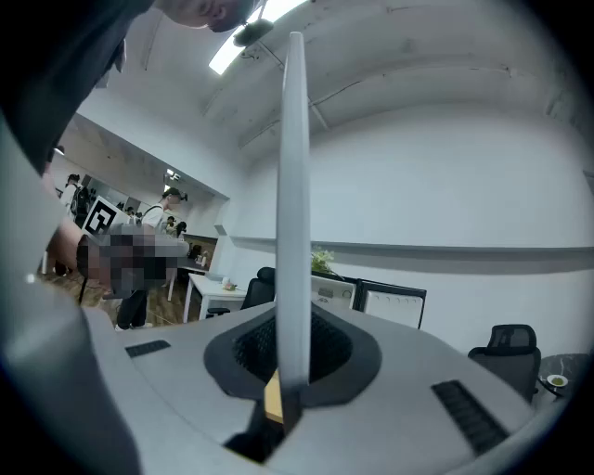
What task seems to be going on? Unclear; no obvious handling task
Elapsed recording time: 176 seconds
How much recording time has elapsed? The elapsed recording time is 176 seconds.
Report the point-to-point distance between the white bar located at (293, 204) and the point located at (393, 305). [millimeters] 596
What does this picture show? A fisheye view of a white-walled indoor workspace, with a tall pale upright piece in the middle, black office chairs, tables, and people at the left.
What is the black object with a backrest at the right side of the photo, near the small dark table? It is a black office chair.
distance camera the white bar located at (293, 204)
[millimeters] 72
